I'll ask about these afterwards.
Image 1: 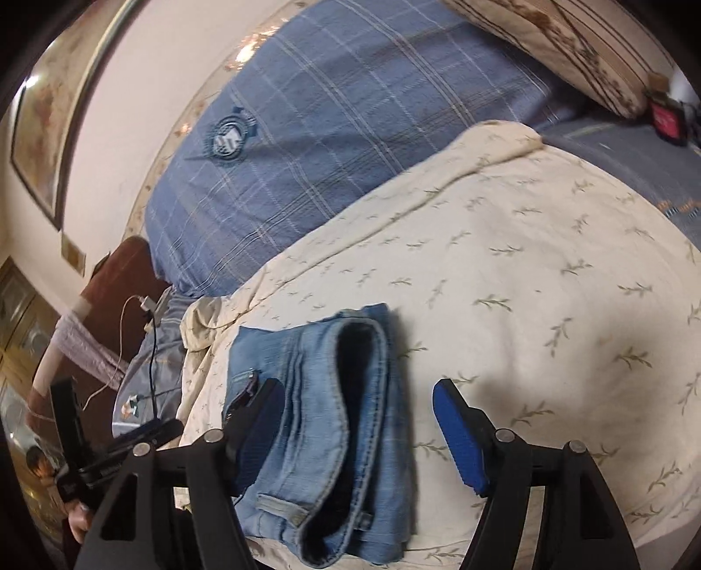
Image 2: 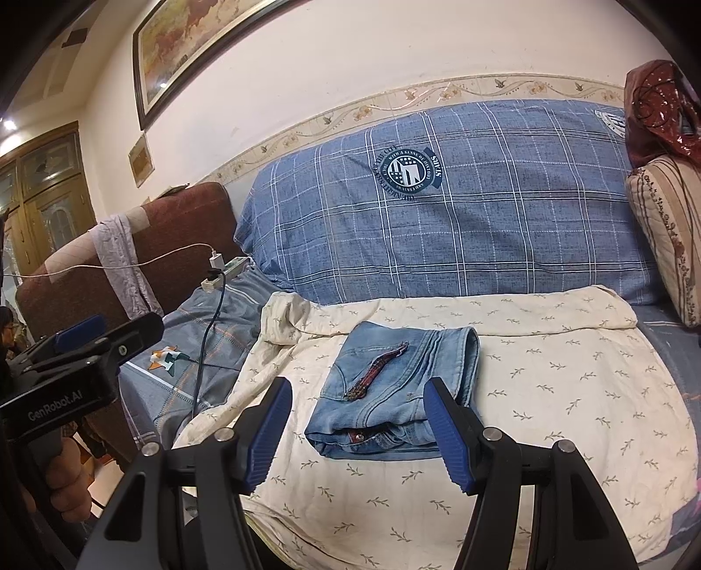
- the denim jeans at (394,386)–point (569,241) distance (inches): 18.7
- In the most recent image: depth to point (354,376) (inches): 15.1
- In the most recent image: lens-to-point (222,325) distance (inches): 22.9
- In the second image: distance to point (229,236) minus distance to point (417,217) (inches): 21.4
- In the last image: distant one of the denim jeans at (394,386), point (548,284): point (548,284)
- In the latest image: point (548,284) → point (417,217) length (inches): 13.0
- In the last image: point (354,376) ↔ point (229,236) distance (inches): 40.0
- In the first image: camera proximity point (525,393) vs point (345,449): point (525,393)
